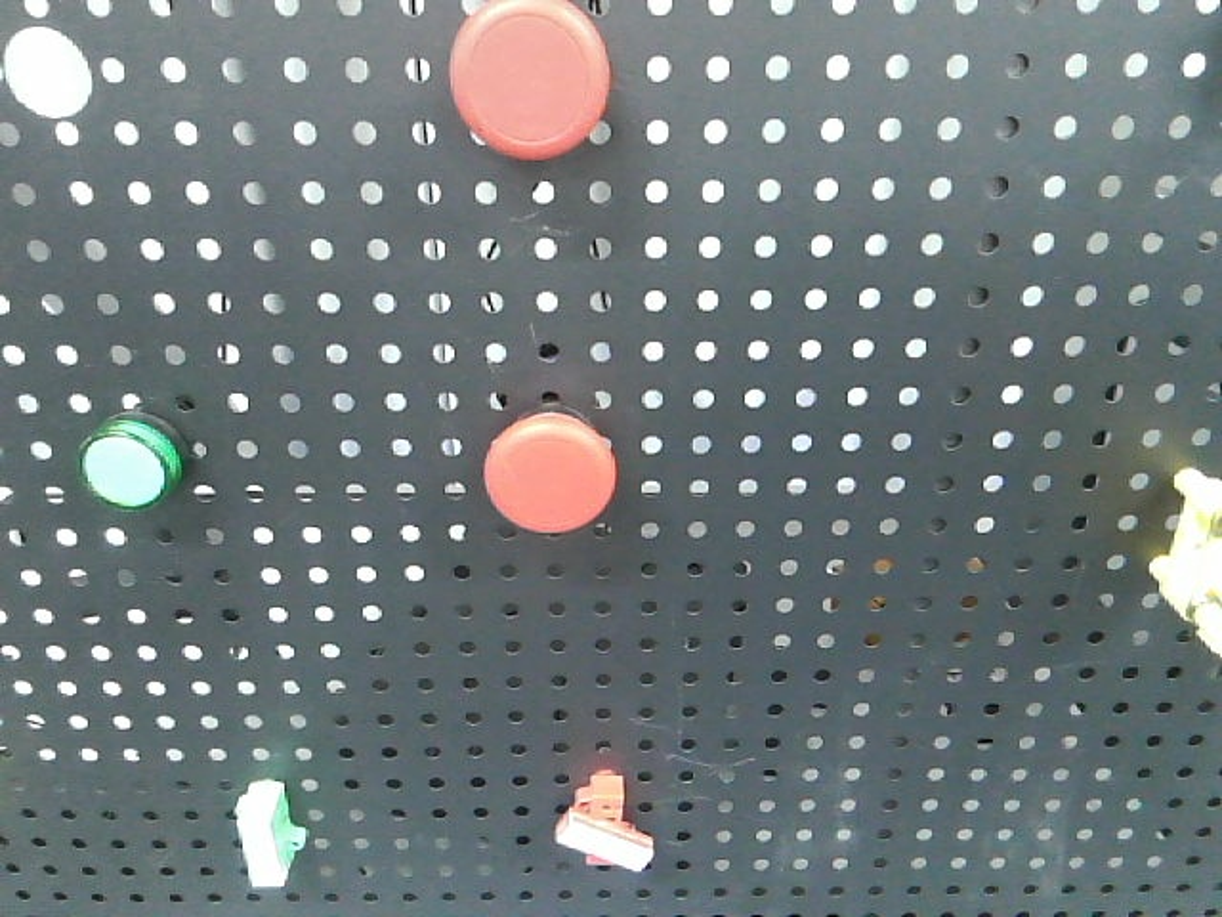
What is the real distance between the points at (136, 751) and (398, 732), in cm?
9.8
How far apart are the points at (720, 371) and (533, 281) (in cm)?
6.2
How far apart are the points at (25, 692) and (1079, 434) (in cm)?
37.3
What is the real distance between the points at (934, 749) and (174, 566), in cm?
28.3
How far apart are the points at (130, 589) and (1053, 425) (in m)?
0.309
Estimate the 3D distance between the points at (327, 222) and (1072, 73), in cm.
20.7
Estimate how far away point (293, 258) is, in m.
0.270
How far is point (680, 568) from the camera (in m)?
0.317
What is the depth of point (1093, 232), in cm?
27.0
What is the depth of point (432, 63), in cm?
24.7
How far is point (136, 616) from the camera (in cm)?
32.3
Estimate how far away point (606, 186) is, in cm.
26.1
